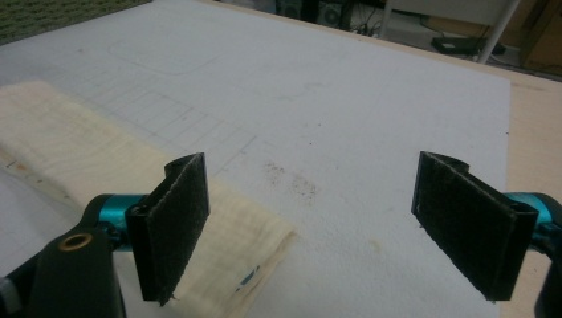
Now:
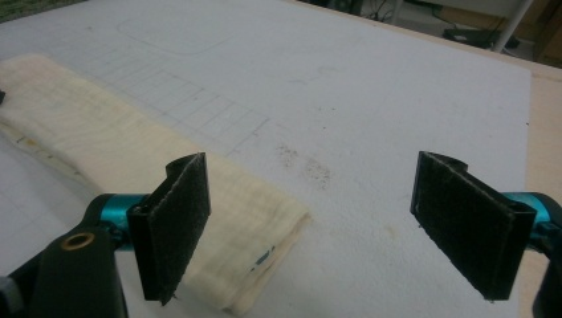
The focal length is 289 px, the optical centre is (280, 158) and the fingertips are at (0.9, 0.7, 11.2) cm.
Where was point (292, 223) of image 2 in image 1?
[277, 241]
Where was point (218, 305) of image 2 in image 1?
out of view
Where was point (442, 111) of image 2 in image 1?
[425, 124]
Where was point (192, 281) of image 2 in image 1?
[179, 303]
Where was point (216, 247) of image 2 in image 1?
[203, 268]
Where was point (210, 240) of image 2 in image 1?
[197, 261]
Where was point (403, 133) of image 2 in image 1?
[388, 146]
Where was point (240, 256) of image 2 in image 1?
[226, 276]
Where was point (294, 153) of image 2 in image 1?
[281, 169]
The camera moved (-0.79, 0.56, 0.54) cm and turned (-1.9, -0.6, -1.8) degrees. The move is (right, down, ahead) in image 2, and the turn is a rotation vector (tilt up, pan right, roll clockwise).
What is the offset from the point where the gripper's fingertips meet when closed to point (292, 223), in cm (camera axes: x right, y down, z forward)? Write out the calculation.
Same point in image 1: (277, 241)
Lens distortion: small
Without the rotation = (277, 241) rotated by (1.9, 0.6, 1.8) degrees = (278, 231)
Parallax in x = 278 - 292 = -14 px
Pixels from centre = 278 - 280 = -2 px
Depth = (focal length · move right - pixels from centre · move ahead) / parallax = (289 · (-0.79) - (-2) · 0.54) / (-14) = (-228.31 - (-1.08)) / (-14) = -227.23 / (-14) = 16.2 cm
Right of the camera = (x - centre x) · depth / focal length = (292 - 280) · 16.2 / 289 = 0.7 cm
Down from the camera = (y - centre y) · depth / focal length = (223 - 158) · 16.2 / 289 = 3.6 cm
From the fingertips = (right, down, depth) - fingertips = (0.7, 3.6, 16.2) - (0.9, 0.7, 11.2) = (-0.2, 2.9, 5.0) cm
Would closing now pinch that exact spot? no
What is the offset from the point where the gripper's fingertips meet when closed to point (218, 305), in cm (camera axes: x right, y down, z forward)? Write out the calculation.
Same point in image 1: out of view, so can't triangulate
Depth by eye ≈ 13.6 cm
Right of the camera = (x - centre x) · depth / focal length = (218 - 280) · 13.6 / 289 = -2.9 cm
Down from the camera = (y - centre y) · depth / focal length = (305 - 158) · 13.6 / 289 = 6.9 cm
From the fingertips = (right, down, depth) - fingertips = (-2.9, 6.9, 13.6) - (0.9, 0.7, 11.2) = (-3.8, 6.2, 2.4) cm
Would closing now pinch that exact spot? no
